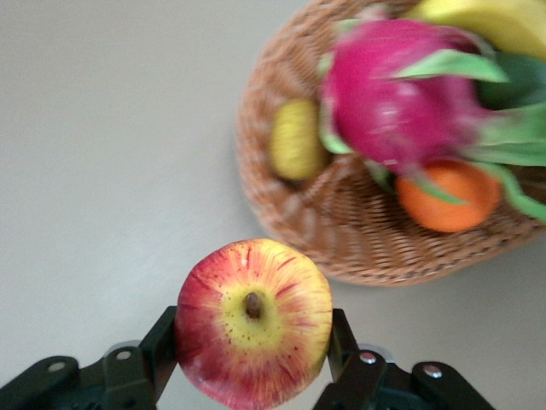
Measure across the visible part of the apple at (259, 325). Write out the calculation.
Real span ~ 6.2 cm
Opposite edges: (177, 312), (329, 336)
Span in pixels = sqrt((329 - 177)**2 + (336 - 312)**2) = 154 px
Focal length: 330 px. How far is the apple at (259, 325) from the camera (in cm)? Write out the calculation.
Distance from the camera = focal length * real span / span in pixels = 330 * 6.2 / 154 = 13.3 cm
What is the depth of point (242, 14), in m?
0.323
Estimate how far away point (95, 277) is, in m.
0.360
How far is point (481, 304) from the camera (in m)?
0.326
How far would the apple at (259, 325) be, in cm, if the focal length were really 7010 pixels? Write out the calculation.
Distance from the camera = focal length * real span / span in pixels = 7010 * 6.2 / 154 = 282.2 cm
